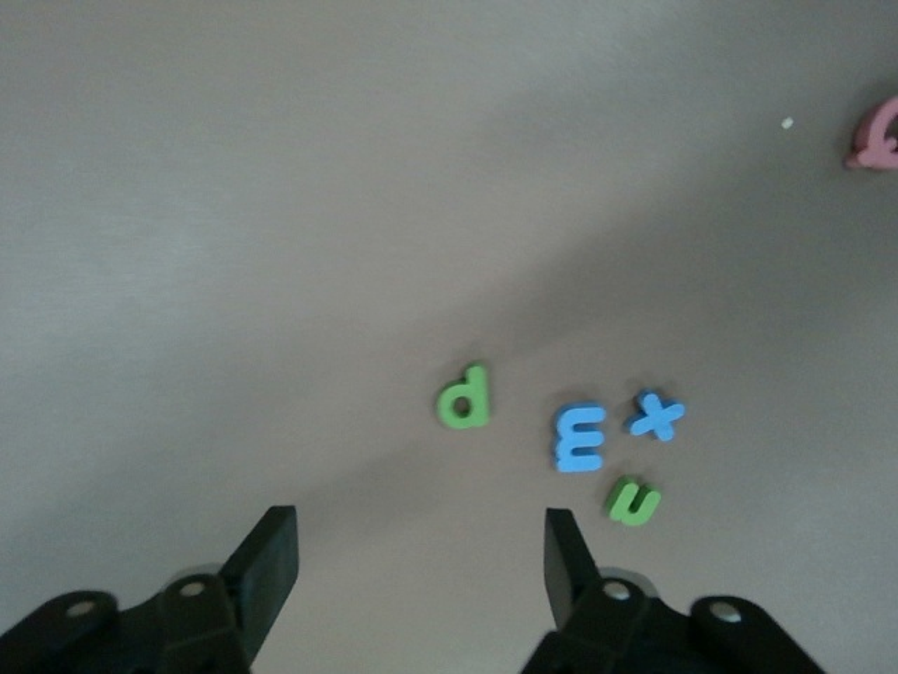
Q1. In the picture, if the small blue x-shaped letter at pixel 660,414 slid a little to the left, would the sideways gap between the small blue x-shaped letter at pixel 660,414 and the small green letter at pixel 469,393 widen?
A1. No.

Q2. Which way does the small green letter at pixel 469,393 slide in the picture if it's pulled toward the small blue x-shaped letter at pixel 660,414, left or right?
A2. Right.

